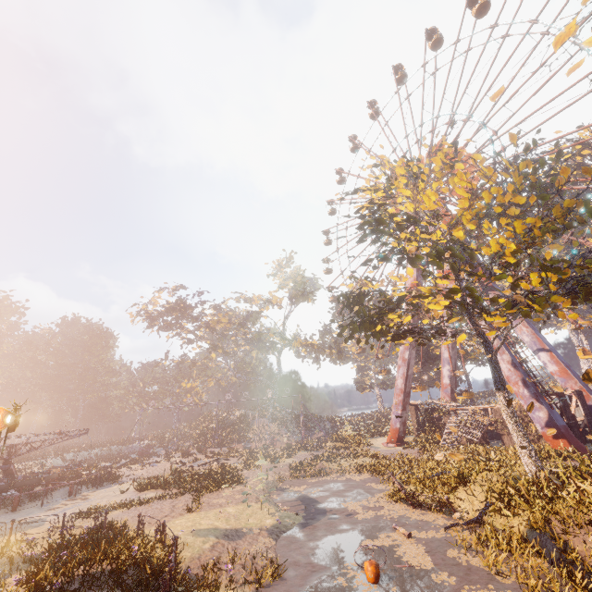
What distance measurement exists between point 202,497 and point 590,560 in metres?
15.8

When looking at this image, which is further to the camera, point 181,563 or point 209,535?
point 209,535

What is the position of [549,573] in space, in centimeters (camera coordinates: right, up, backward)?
(707, -774, -824)

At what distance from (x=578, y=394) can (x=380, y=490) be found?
1806cm

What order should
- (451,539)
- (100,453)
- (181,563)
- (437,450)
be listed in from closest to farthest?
(181,563)
(451,539)
(437,450)
(100,453)

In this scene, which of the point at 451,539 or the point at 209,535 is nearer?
the point at 451,539

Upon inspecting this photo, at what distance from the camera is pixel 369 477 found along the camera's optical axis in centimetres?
2059

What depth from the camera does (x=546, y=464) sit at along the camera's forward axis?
16984 millimetres

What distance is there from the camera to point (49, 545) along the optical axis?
11.4 m

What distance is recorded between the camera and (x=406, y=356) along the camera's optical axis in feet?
102

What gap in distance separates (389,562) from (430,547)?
6.18 ft

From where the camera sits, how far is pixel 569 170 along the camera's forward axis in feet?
35.7

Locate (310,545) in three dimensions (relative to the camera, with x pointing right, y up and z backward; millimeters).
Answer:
(552, -9600, -11398)

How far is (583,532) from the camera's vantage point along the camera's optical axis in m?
8.95

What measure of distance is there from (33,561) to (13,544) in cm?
353

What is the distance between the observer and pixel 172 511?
598 inches

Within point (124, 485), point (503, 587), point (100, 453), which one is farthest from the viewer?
point (100, 453)

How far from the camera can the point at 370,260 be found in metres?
15.5

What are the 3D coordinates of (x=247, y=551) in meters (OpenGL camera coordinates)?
(-1.78, -9.38, -10.86)

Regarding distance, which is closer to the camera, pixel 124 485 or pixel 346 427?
pixel 124 485

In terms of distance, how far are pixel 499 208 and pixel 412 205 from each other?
10.5ft

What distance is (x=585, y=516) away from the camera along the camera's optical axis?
30.8 ft

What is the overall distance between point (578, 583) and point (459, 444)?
1932 cm
